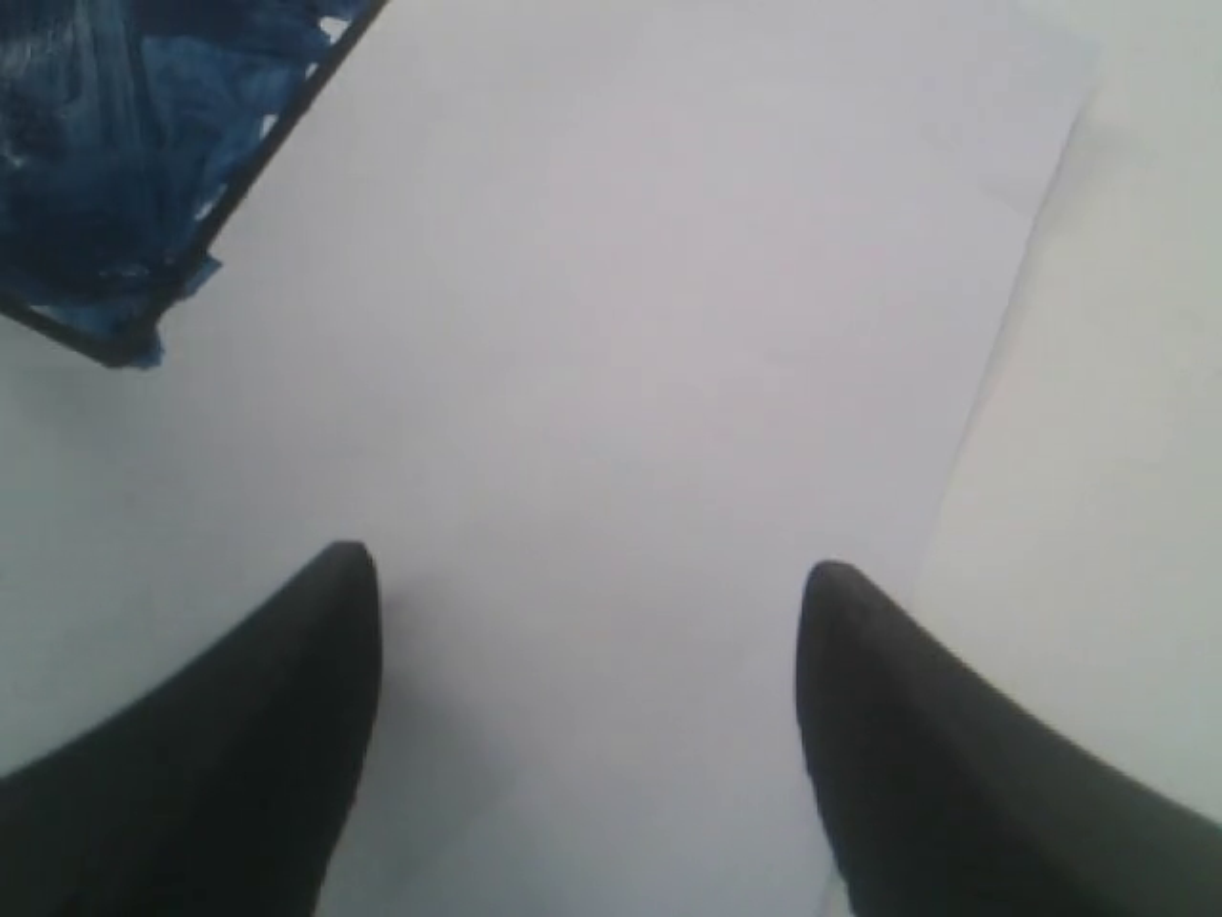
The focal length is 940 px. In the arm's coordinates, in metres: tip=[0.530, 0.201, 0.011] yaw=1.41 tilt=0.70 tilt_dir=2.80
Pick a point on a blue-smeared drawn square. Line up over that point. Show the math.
Blue-smeared drawn square: at (115, 172)
Where the gripper would land: (591, 670)
Offset right in the image ≈ -0.073 m
Offset up in the image ≈ 0.071 m
Image right, in the arm's axes = (cos(yaw), sin(yaw)) = (cos(1.41), sin(1.41)) = (0.160, 0.987)
Image up, in the arm's axes = (-sin(yaw), cos(yaw)) = (-0.987, 0.160)
Move = offset right × image right + offset up × image up = -0.073 × (0.160, 0.987) + 0.071 × (-0.987, 0.160) = (-0.082, -0.061) m
New position = tip + move = (0.530, 0.201) + (-0.082, -0.061) = (0.448, 0.140) m
Length of the move = √((-0.082)² + (-0.061)²) = 0.102 m
Lined up before the move (within 0.02 m)? 0.102 ≥ 0.02, so no
